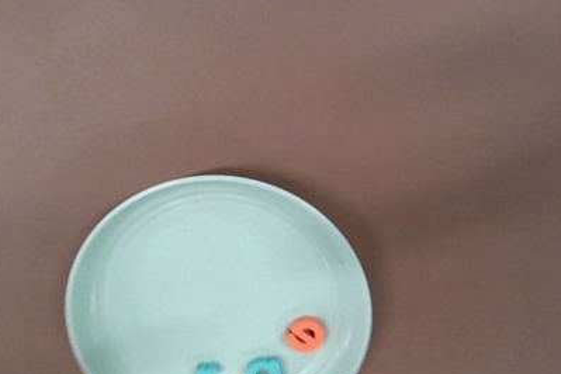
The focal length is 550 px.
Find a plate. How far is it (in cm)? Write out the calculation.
Location: (196, 287)
Opposite edges: (65, 311), (370, 311)
Apparent size = 370 − 65 = 305 px
Real size ≈ 19.8 cm
Distance from the camera = focal length × real size / apparent size = 550 × 19.8 / 305 = 35.7 cm
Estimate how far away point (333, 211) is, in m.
0.351
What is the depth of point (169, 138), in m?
0.335
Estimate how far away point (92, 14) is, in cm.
30.8
